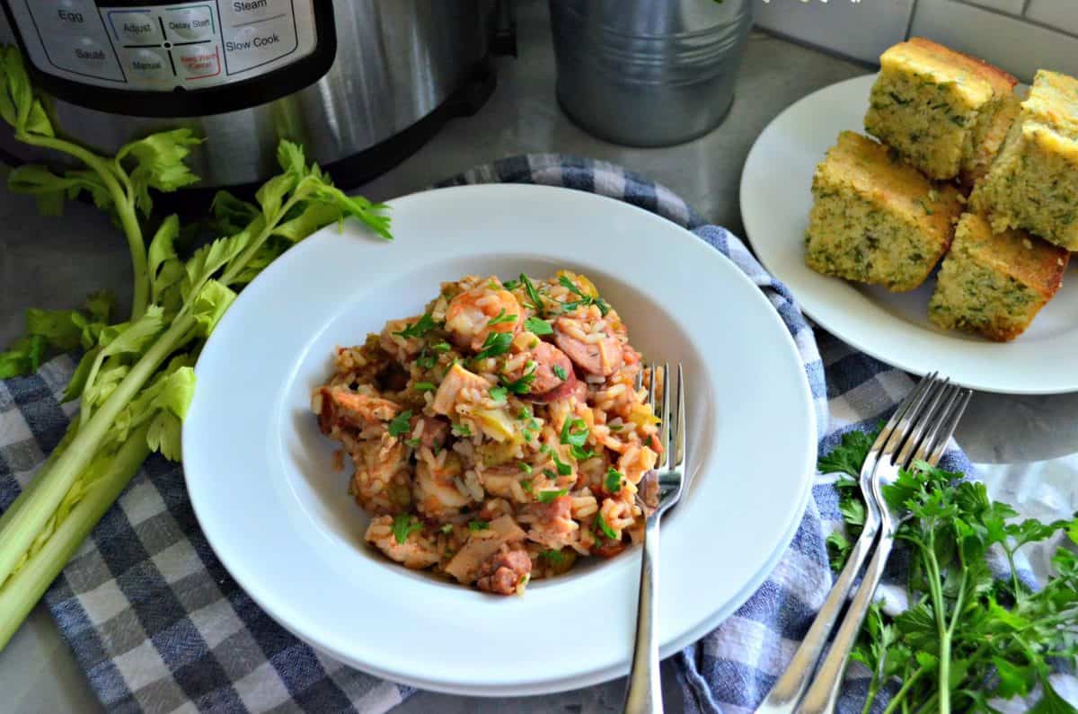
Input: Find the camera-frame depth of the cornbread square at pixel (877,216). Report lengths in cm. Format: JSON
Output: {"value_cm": 72.6}
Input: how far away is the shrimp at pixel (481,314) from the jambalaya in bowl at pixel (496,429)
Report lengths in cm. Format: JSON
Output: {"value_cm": 5.4}
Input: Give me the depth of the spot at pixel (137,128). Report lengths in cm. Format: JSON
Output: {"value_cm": 69.9}
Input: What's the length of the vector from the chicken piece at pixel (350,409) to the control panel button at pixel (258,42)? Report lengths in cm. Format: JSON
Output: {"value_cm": 17.4}
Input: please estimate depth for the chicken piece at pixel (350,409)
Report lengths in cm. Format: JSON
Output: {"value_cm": 63.0}
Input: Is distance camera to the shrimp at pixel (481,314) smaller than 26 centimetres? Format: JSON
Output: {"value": false}
